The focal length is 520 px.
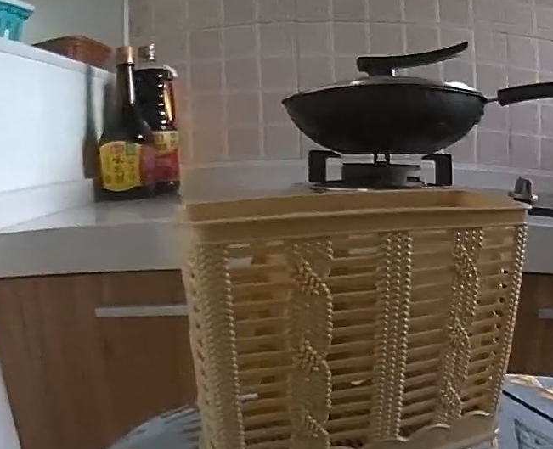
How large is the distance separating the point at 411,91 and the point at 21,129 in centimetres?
51.3

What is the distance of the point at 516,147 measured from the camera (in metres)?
1.039

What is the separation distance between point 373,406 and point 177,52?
3.187 ft

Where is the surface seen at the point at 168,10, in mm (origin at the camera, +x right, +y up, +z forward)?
(-223, 473, 1052)

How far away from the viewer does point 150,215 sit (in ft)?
1.898

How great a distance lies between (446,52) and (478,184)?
35.1cm

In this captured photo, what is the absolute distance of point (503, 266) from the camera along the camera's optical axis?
0.862 feet

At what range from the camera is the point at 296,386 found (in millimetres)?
238

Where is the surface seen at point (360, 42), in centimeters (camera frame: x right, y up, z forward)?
(17.1, 38.7, 103.7)

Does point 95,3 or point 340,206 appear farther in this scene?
point 95,3

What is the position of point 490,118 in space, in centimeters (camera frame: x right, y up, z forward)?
(44.7, 24.4, 103.6)

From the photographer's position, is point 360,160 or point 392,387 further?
point 360,160

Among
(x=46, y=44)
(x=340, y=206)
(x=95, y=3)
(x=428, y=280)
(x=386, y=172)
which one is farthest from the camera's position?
(x=95, y=3)

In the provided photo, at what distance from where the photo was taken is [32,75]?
2.209ft

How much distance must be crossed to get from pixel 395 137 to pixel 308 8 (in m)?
0.476

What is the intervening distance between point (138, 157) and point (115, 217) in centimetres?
26.7

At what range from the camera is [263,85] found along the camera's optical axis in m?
1.062

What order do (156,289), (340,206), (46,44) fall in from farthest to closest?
(46,44) → (156,289) → (340,206)

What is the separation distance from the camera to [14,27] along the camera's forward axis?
0.733m

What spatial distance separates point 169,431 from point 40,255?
301 mm

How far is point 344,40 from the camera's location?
3.407 feet

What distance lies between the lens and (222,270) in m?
0.221

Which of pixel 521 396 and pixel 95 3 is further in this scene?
pixel 95 3
